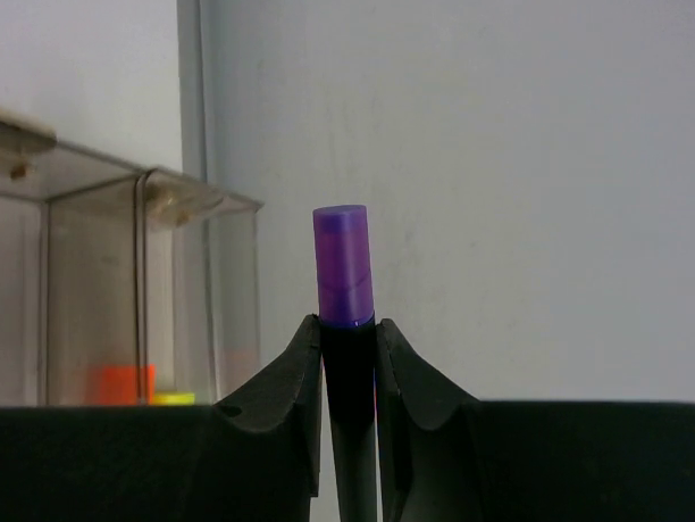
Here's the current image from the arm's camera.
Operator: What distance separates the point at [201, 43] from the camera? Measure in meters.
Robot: Looks like 0.335 meters.
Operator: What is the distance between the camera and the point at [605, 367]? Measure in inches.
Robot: Somewhere near 9.9 inches.
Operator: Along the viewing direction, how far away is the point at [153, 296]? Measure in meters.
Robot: 0.253 meters from the camera.
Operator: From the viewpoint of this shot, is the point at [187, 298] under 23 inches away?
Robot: Yes.
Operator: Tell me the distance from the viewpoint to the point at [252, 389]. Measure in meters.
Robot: I'd estimate 0.089 meters.
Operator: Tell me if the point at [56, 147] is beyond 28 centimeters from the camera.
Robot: No.
